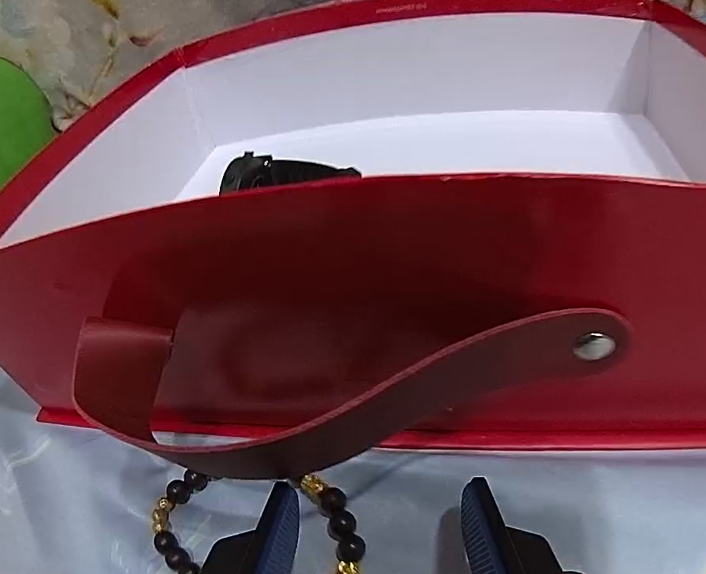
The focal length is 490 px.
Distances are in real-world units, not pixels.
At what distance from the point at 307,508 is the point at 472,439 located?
0.055m

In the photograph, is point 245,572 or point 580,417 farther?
point 580,417

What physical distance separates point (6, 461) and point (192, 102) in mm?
267

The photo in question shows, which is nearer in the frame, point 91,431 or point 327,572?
point 327,572

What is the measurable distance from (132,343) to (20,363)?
0.091 metres

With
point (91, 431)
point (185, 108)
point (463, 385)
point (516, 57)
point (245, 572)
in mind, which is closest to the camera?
point (245, 572)

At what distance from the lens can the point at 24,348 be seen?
6.15 inches

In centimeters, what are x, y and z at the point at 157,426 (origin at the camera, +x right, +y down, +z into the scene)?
(-7.6, 5.1, 17.2)

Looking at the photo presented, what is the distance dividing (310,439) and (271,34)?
0.946 feet

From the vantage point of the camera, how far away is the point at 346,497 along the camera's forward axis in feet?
0.451

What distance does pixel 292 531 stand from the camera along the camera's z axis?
0.341ft

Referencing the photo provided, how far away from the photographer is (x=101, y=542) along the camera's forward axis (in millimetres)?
141

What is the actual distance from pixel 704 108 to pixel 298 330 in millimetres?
230

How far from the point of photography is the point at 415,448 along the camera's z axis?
145mm

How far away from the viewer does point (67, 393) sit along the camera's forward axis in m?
0.175

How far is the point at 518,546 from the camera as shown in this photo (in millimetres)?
78

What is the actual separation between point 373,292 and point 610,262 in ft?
0.168

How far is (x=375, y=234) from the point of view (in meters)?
0.098

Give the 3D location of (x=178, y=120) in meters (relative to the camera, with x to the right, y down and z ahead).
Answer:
(-0.122, -0.121, 0.318)

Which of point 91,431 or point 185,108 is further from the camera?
point 185,108

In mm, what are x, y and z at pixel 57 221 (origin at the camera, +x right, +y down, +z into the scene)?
(-148, -39, 214)

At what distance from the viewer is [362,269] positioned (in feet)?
0.344

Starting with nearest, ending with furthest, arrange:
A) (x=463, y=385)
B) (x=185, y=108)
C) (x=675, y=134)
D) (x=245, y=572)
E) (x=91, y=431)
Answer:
(x=245, y=572)
(x=463, y=385)
(x=91, y=431)
(x=675, y=134)
(x=185, y=108)
